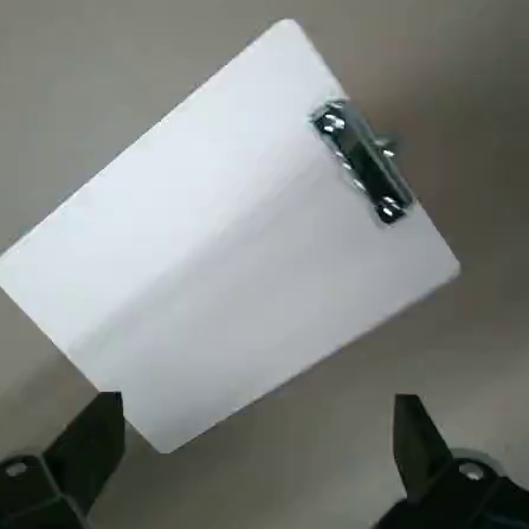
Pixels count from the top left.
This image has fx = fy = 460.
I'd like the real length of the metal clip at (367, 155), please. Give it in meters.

0.095 m

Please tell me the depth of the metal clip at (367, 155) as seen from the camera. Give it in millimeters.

330 mm

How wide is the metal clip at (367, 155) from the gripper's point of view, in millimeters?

36 mm

